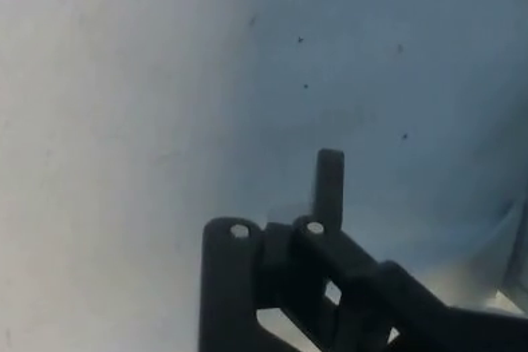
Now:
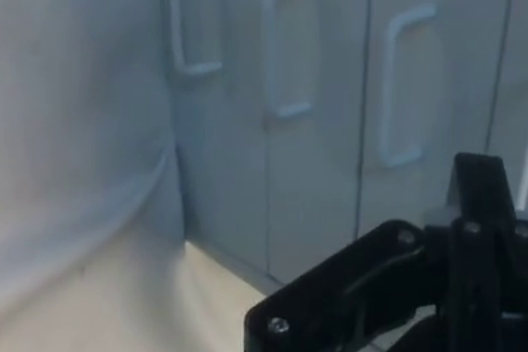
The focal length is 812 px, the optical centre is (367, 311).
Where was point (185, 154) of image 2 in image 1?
[527, 214]
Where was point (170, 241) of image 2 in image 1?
[485, 287]
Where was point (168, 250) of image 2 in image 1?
[479, 295]
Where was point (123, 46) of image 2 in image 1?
[525, 109]
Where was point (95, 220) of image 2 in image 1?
[443, 251]
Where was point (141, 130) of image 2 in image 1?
[505, 184]
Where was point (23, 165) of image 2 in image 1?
[416, 188]
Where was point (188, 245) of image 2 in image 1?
[495, 295]
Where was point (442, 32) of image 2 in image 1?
out of view
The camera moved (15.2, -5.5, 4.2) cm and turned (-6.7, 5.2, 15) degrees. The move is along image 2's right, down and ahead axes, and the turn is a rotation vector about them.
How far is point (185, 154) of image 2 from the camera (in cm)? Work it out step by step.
In image 1: (527, 214)
Lens distortion: small
Corrected for the turn = (527, 214) rotated by (6.7, -5.2, -15) degrees = (412, 89)
Parallax in x = 412 - 185 = 227 px
Pixels from centre = 412 - 367 = 45 px
Depth = (focal length · move right - pixels from centre · move ahead) / parallax = (812 · 15.2 - 45 · 4.2) / 227 = (12342.4 - 189) / 227 = 12153.4 / 227 = 53.5 cm
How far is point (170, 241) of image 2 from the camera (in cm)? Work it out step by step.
In image 1: (485, 287)
Lens distortion: small
Corrected for the turn = (485, 287) rotated by (6.7, -5.2, -15) degrees = (390, 172)
Parallax in x = 390 - 170 = 220 px
Pixels from centre = 390 - 367 = 23 px
Depth = (focal length · move right - pixels from centre · move ahead) / parallax = (812 · 15.2 - 23 · 4.2) / 220 = (12342.4 - 96.6) / 220 = 12245.8 / 220 = 55.7 cm
